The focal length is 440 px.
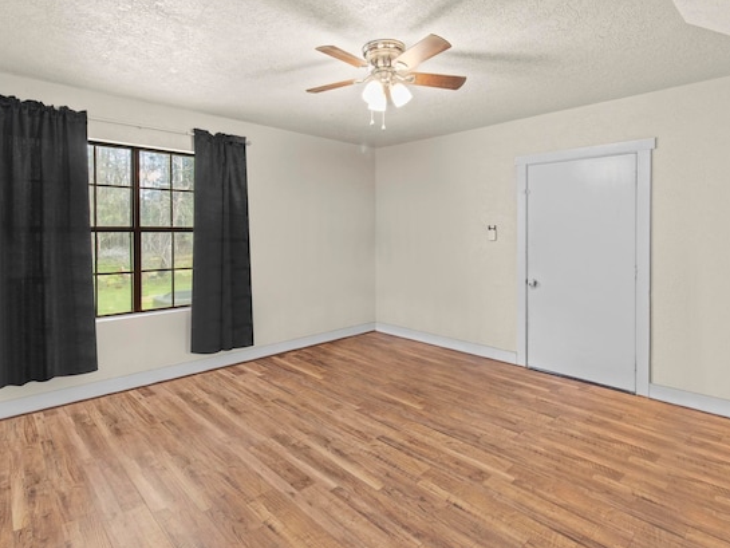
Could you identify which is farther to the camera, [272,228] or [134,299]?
[272,228]

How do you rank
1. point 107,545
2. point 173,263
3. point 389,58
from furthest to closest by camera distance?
1. point 173,263
2. point 389,58
3. point 107,545

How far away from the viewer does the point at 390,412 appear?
11.3 feet

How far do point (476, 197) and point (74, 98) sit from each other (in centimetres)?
398

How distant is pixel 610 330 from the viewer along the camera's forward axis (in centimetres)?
405

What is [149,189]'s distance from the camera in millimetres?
3965

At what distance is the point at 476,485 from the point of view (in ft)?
8.01

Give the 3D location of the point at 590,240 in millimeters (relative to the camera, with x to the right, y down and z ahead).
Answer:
(2072, -311, 4135)

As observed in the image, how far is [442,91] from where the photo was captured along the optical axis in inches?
141

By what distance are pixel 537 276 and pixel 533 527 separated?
9.34 feet

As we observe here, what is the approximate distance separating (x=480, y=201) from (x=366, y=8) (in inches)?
119

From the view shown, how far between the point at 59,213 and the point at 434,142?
157 inches

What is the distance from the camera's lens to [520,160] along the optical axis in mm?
4562

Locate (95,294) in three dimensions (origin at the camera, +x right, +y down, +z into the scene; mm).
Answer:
(-2361, 176, 3696)

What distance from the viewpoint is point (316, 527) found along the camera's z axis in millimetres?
2063

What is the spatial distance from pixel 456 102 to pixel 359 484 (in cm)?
319

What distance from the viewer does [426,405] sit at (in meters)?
3.59

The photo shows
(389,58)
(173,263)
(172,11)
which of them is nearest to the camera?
(172,11)

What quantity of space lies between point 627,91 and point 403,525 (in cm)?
370

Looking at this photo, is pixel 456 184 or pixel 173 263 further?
pixel 456 184

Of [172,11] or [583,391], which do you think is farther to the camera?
[583,391]

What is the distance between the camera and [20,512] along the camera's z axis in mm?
2102

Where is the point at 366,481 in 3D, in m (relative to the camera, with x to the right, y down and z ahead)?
(0.00, 1.17, 2.45)
